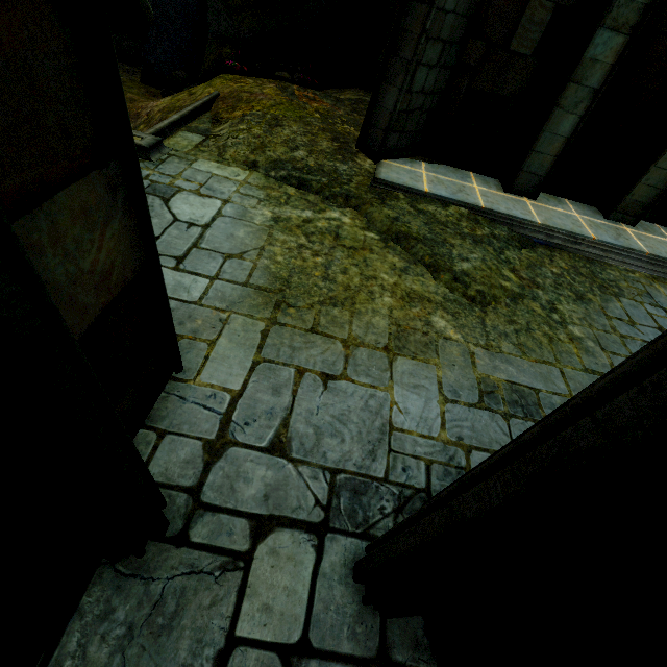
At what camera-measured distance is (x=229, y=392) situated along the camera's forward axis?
9.91 ft

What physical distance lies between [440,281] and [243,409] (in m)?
3.32

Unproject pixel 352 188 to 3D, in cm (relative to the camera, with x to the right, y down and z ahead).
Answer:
(35, -263, 602)

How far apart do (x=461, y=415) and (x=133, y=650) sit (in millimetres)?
2983

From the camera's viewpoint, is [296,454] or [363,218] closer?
[296,454]

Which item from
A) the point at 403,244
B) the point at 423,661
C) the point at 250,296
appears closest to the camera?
the point at 423,661

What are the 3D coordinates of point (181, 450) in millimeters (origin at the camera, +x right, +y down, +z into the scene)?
(-1179, 912, 2594)

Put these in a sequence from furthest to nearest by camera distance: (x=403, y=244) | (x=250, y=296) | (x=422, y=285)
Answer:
(x=403, y=244)
(x=422, y=285)
(x=250, y=296)

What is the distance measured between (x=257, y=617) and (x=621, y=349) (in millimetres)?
5394

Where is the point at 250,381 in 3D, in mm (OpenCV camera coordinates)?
(-775, 453, 3119)

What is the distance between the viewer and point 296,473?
2.66 metres

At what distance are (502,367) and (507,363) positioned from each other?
107 millimetres

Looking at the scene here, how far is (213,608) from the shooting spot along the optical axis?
80.2 inches

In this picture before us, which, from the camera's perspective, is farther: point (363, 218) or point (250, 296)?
point (363, 218)

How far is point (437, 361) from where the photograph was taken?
3.79 meters

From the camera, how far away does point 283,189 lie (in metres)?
5.73

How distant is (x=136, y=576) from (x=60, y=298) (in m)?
1.74

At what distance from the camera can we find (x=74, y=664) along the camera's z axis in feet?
5.82

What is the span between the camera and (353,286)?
4.37 m

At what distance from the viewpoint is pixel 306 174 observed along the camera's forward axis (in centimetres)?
605

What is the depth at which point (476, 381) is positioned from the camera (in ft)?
12.1

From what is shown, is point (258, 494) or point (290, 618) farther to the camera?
point (258, 494)

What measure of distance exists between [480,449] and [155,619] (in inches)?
109
